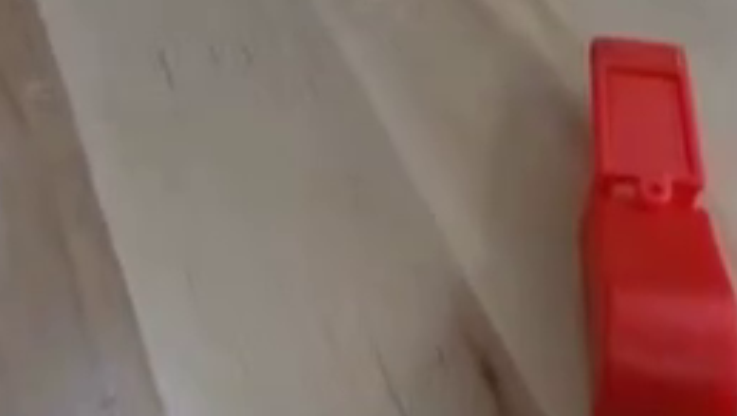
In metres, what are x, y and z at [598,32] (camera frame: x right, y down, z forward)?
(0.041, -0.030, 0.162)

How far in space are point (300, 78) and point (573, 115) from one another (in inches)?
1.74

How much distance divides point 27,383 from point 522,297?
6.4 cm

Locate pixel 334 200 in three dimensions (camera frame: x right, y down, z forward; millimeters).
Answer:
(-4, -1, 137)

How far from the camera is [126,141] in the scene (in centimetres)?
14.5

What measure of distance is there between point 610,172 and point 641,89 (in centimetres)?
2.1

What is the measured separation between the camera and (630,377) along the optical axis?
0.103 meters

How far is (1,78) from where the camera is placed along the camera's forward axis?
0.503 ft

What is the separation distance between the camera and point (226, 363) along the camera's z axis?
0.393ft

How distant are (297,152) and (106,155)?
0.027 m

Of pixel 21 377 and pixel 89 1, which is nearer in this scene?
pixel 21 377

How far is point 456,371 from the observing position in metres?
0.118

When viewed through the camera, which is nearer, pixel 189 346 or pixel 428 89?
pixel 189 346

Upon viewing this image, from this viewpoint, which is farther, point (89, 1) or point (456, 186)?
point (89, 1)

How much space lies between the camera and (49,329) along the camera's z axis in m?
0.123

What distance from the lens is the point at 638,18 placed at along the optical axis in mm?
165

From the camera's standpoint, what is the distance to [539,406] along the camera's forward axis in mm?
115

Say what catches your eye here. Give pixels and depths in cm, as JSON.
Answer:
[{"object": "stapler", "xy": [655, 289], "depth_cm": 10.6}]
